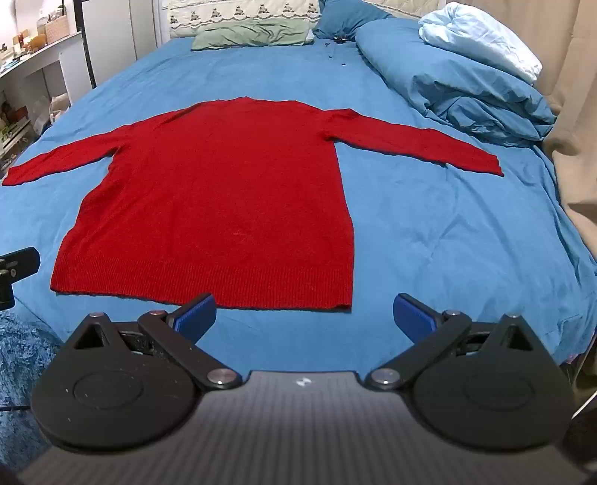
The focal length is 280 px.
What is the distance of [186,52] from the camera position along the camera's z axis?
1209 millimetres

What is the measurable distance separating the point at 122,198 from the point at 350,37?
1524 mm

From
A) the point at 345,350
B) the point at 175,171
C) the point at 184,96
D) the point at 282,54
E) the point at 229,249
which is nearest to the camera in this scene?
the point at 345,350

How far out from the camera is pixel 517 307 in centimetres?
31.2

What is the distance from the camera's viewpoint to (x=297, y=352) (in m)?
0.275

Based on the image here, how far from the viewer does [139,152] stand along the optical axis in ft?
1.714

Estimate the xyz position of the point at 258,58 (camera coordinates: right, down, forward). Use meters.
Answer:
(-0.211, -0.838, 1.101)

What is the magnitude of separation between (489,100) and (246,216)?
0.712m

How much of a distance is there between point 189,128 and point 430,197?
0.557m

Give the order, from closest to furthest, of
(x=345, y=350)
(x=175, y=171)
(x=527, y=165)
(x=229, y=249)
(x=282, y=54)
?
(x=345, y=350), (x=229, y=249), (x=175, y=171), (x=527, y=165), (x=282, y=54)

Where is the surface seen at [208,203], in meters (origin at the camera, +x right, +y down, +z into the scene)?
(-0.147, -0.053, 0.413)

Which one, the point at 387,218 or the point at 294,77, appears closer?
the point at 387,218

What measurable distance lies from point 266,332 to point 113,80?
1.303 meters

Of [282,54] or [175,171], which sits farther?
[282,54]

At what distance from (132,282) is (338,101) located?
716 millimetres

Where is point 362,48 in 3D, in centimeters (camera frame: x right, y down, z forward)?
(26.8, -84.4, 101.7)

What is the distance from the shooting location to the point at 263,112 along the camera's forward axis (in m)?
0.659

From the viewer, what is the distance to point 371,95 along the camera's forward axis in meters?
0.788

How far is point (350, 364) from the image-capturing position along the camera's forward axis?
0.268 metres

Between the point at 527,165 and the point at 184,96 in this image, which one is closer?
the point at 527,165

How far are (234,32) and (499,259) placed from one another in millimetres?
1667

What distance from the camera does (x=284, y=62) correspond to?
1.063 meters

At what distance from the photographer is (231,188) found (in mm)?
443
